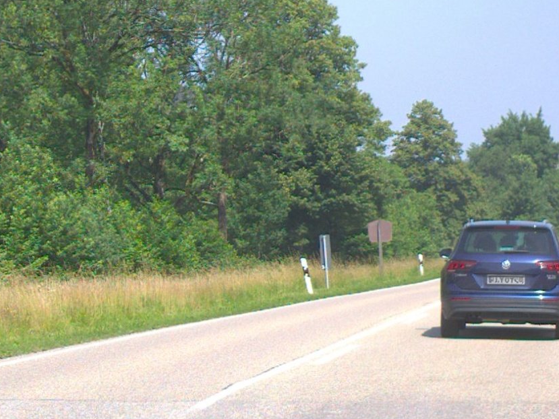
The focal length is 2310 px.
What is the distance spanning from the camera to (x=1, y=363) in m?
26.7

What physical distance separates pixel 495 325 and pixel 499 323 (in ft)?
0.62

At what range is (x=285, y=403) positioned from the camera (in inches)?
818

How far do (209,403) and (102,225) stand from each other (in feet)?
176

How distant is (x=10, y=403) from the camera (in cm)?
2119

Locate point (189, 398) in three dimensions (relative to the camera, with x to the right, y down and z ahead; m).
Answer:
(-0.84, 1.74, 21.38)

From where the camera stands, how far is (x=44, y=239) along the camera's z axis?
242 feet

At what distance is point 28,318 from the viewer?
31858 millimetres

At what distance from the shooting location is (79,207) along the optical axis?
243ft

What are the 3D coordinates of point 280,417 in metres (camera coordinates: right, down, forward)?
(0.01, 1.74, 19.35)

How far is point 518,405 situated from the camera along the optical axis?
67.2ft

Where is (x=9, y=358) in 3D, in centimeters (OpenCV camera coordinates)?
(-325, 179, 2768)

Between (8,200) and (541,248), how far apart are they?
1772 inches

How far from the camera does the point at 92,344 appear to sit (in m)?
31.5

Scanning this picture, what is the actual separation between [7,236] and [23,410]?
5105cm

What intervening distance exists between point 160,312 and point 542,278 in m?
11.6

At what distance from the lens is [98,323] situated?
3610cm
